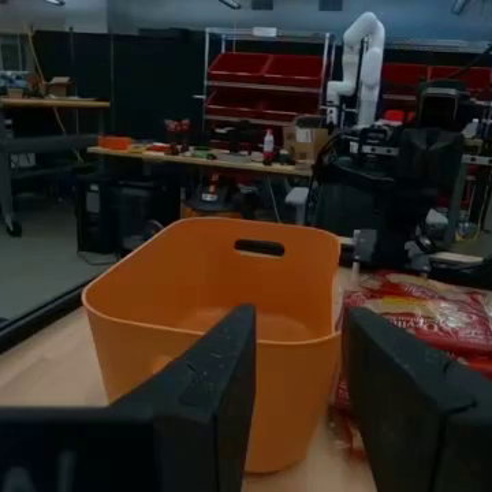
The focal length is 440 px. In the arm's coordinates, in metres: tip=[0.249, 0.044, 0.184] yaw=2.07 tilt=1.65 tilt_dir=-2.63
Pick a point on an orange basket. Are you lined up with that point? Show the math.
Orange basket: at (217, 264)
Where the gripper would land if lowered vertically: below the picture
Gap right in the picture: about -0.060 m
Gap up in the picture: about 0.402 m
Picture right, in the arm's axes = (cos(yaw), sin(yaw)) = (cos(2.07), sin(2.07)) = (-0.479, 0.878)
Picture up, in the arm's axes = (-sin(yaw), cos(yaw)) = (-0.878, -0.479)
Move = gap right * picture right + gap up * picture up = -0.060 * (-0.479, 0.878) + 0.402 * (-0.878, -0.479) = (-0.324, -0.245) m
Goal = tip + move = (0.249, 0.044) + (-0.324, -0.245) = (-0.075, -0.201) m
Length of the move = sqrt((-0.324)^2 + (-0.245)^2) = 0.406 m
Lined up (within 0.02 m)? 0.406 >= 0.02, so no
